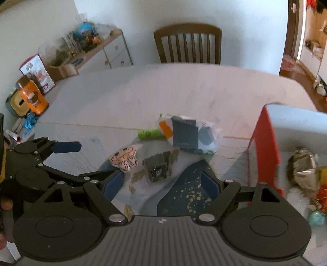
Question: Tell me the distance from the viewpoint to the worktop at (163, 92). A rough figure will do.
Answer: 39 cm

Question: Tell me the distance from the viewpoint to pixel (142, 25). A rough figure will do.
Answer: 91 cm

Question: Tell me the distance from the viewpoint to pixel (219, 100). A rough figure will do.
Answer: 34 cm

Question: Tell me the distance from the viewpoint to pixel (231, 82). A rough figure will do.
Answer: 37 cm

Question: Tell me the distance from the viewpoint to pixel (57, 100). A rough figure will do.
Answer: 53 cm

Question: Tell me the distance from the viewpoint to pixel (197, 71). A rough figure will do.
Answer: 43 cm

